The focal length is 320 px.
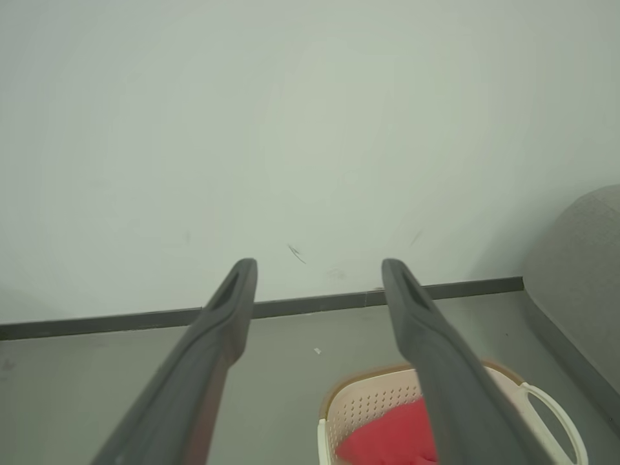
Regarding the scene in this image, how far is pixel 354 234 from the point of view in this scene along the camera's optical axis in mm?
649

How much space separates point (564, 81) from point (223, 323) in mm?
674

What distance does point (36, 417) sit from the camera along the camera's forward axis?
541 millimetres

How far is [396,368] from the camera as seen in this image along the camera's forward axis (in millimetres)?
440

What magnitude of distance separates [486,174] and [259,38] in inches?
18.36

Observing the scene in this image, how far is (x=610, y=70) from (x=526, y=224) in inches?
12.51

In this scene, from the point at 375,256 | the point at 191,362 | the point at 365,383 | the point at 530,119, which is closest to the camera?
the point at 191,362

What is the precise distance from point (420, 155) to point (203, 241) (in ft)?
1.445

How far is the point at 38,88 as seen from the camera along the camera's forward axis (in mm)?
457

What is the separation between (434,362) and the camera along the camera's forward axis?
0.071m

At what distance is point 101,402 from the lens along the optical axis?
22.26 inches

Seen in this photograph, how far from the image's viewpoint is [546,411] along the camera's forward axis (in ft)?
1.683

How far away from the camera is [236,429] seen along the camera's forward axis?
52.6 cm

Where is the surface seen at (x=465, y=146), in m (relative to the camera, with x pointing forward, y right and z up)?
(0.555, 0.282, 0.155)

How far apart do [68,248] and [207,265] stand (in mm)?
257

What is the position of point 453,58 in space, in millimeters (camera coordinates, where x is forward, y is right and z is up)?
(470, 223, 271)

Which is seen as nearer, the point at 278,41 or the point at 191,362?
the point at 191,362

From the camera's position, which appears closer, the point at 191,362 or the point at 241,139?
the point at 191,362

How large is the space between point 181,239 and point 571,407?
776mm

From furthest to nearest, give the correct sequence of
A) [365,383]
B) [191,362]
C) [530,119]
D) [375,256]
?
[375,256], [530,119], [365,383], [191,362]

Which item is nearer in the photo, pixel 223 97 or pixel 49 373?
pixel 223 97

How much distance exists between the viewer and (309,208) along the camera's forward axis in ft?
1.988

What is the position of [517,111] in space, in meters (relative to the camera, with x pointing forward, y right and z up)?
(0.523, 0.362, 0.211)
